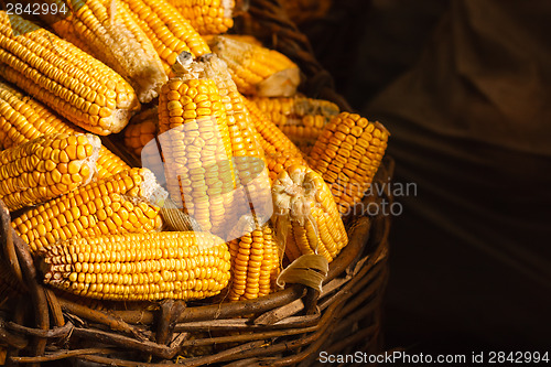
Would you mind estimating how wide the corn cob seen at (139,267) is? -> about 6.1 cm
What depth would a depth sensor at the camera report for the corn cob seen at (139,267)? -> about 61.7 cm
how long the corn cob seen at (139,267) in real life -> about 17.0 cm
